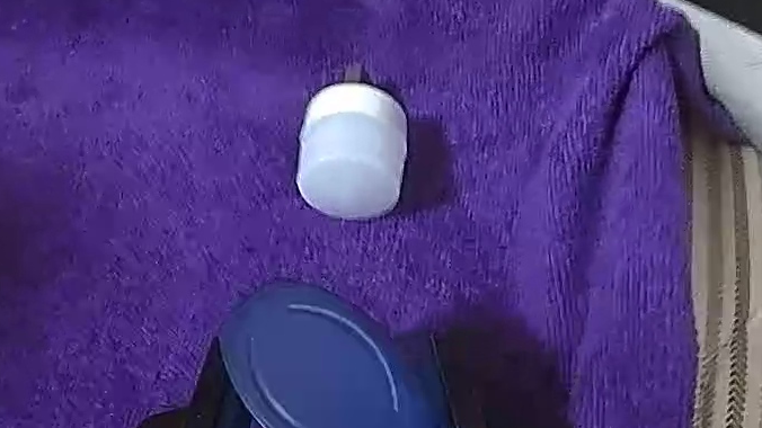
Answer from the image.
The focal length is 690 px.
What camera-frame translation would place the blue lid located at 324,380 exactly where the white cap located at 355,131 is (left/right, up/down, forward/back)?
right: 0.6 centimeters / up: 3.8 centimeters / forward: 5.1 centimeters
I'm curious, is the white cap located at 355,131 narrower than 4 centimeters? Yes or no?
yes
